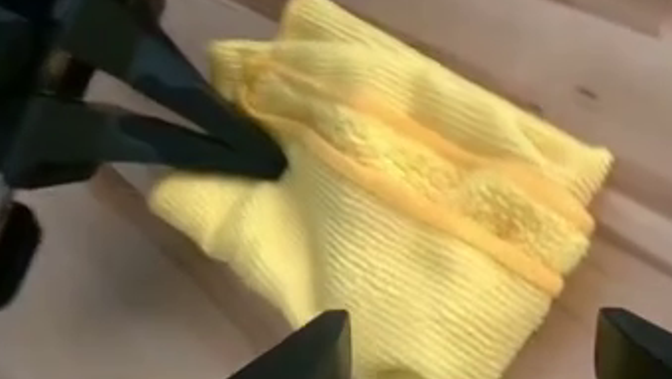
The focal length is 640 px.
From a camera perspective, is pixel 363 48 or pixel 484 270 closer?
pixel 484 270

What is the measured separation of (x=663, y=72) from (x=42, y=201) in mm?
271

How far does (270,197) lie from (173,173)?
3.4 centimetres

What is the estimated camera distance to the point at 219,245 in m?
0.212

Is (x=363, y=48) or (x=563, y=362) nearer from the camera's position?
(x=563, y=362)

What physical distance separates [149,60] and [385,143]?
0.252ft

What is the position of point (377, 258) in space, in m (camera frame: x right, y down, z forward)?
(0.012, 0.020, 0.183)

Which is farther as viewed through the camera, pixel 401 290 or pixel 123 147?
pixel 123 147

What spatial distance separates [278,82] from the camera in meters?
0.223

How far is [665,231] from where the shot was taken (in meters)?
0.152

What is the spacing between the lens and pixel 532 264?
158 mm

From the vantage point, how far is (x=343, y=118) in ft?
0.654

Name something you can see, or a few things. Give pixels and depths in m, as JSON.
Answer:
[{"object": "towel", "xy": [409, 207], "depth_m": 0.180}]

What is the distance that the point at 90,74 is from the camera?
0.707ft

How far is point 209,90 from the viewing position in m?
0.214

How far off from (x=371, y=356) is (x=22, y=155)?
11.5 centimetres

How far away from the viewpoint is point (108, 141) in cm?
20.5

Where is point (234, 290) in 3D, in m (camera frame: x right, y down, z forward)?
(-0.034, 0.035, 0.228)
